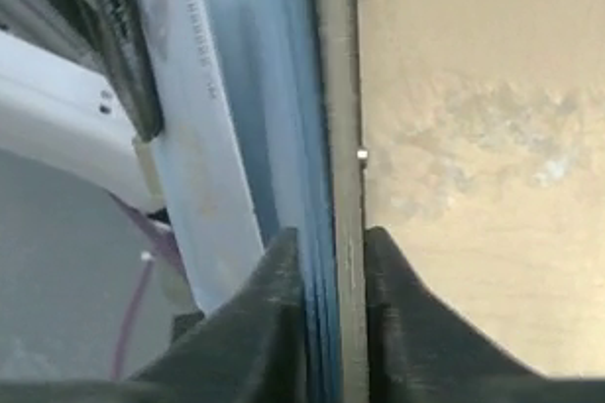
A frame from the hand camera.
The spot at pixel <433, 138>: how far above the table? 0.0 inches
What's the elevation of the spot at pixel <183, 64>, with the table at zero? 15.3 inches
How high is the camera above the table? 19.9 inches
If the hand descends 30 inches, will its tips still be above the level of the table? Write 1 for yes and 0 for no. 0
